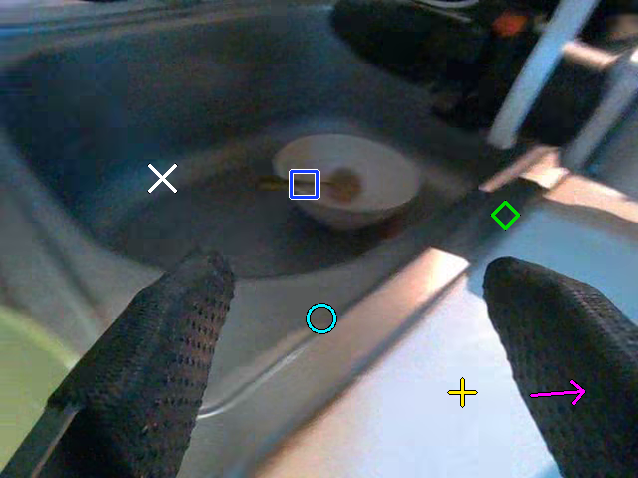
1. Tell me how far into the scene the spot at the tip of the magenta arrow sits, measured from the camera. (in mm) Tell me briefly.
About 65 mm from the camera.
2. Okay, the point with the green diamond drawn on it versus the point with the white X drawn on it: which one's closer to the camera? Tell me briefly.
The closer one is the point with the green diamond drawn on it.
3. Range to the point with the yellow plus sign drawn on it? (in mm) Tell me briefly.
Looks like 145 mm.
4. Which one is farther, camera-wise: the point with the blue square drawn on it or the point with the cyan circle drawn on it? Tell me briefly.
The point with the blue square drawn on it is deeper.
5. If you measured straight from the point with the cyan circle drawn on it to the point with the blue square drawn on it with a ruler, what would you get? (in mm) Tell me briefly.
I'd say 289 mm.
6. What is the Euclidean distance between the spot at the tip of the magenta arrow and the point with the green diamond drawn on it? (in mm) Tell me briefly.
About 160 mm apart.
